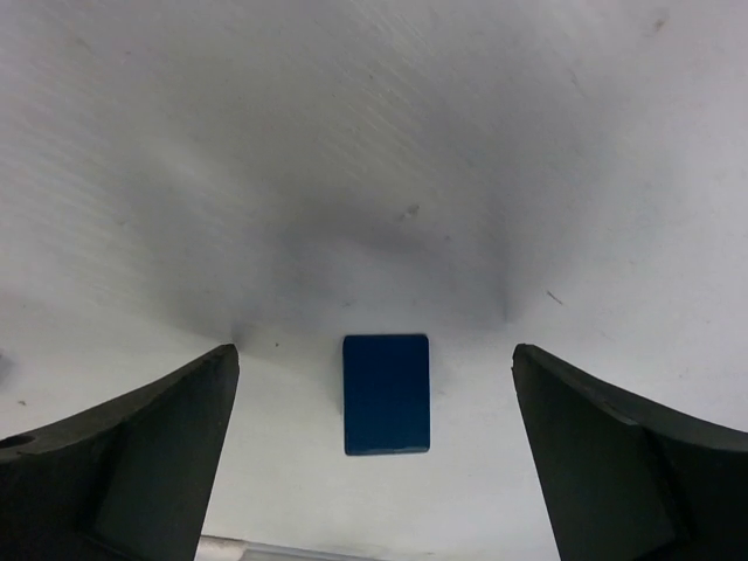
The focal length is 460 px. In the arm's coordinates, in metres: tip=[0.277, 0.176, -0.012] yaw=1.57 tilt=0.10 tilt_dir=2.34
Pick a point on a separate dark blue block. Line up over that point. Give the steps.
Separate dark blue block: at (386, 394)
Spot straight below the gripper: (378, 332)
Error right in the picture ≈ 0.002 m
Error up in the picture ≈ -0.017 m
Picture right, in the arm's axes = (cos(yaw), sin(yaw)) = (cos(1.57), sin(1.57)) = (0.001, 1.000)
Picture up, in the arm's axes = (-sin(yaw), cos(yaw)) = (-1.000, 0.001)
Move = error right × picture right + error up × picture up = 0.002 × (0.001, 1.000) + (-0.017) × (-1.000, 0.001) = (0.017, 0.002) m
Target = tip + move = (0.277, 0.176) + (0.017, 0.002) = (0.294, 0.178) m
Distance to move = √(0.017² + 0.002²) = 0.017 m
Lined up before the move (within 0.02 m)? 0.017 < 0.02, so yes
